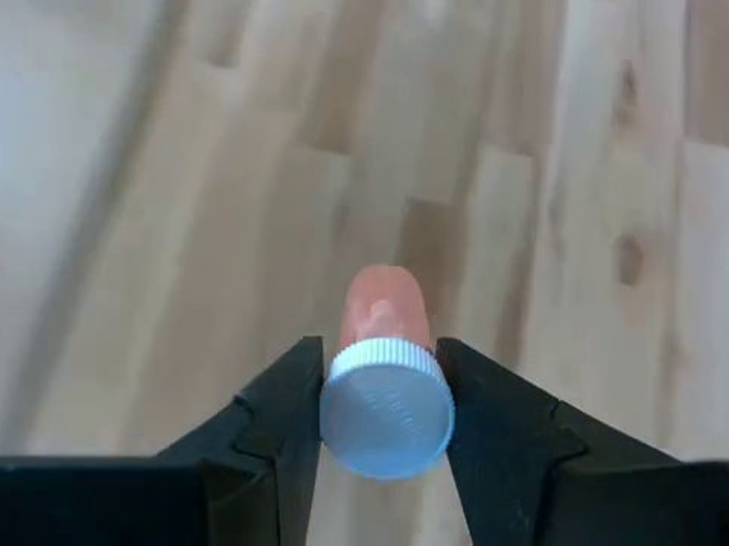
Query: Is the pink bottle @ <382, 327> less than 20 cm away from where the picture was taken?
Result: yes
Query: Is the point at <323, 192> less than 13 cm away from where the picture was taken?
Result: no
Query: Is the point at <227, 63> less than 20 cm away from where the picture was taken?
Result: no
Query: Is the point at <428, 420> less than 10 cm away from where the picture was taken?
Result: yes
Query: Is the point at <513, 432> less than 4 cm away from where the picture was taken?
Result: no
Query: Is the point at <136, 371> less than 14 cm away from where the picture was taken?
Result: no
